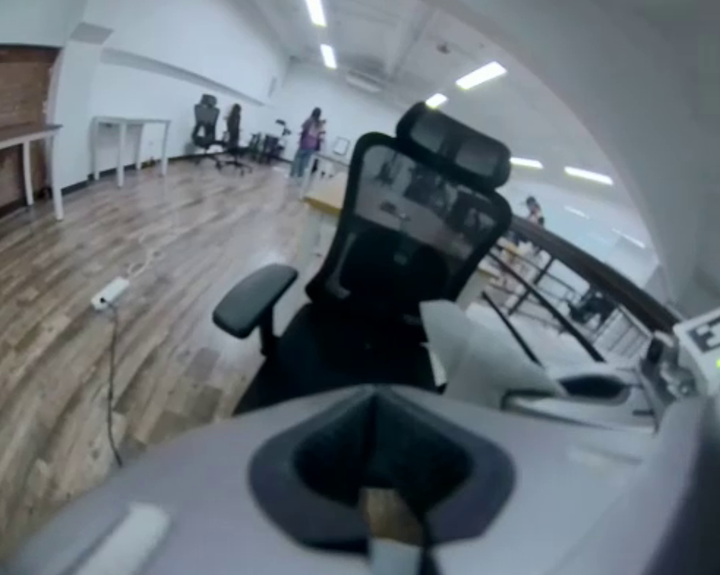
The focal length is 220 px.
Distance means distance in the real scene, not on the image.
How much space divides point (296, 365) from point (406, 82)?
21.351 ft

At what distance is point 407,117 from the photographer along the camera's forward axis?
487mm

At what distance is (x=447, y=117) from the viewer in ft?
1.681

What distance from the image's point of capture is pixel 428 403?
8.7 cm

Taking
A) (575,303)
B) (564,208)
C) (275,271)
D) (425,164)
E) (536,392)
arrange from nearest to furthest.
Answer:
(536,392) → (275,271) → (425,164) → (575,303) → (564,208)

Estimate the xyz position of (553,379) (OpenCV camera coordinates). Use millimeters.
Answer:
(147, 72, 126)

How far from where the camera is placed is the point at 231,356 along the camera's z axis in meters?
0.898

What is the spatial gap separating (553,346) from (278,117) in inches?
294.28

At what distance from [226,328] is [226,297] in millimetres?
66

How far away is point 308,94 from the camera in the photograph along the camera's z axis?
448.8 centimetres

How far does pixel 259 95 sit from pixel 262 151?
53.92 inches

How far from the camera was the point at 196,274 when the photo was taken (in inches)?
47.07

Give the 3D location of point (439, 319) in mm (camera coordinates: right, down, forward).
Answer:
(63, 26, 167)

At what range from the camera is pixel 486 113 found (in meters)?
3.706

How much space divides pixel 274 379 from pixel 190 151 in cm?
453.8

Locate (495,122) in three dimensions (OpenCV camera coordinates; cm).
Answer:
(313.5, -387.8, 382.6)

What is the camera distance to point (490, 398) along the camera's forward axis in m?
0.140

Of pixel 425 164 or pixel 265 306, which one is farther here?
pixel 425 164

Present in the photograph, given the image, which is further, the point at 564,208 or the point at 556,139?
the point at 564,208

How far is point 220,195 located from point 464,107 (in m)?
5.510

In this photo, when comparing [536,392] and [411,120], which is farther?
[411,120]

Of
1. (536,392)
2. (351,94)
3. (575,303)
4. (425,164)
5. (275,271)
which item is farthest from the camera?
(351,94)

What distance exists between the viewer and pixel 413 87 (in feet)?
13.690
